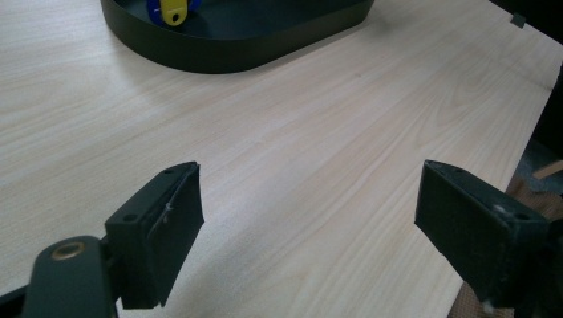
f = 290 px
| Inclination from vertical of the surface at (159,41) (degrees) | 1° |
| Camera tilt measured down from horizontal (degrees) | 53° |
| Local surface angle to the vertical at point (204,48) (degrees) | 1° |
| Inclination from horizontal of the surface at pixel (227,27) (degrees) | 1° |
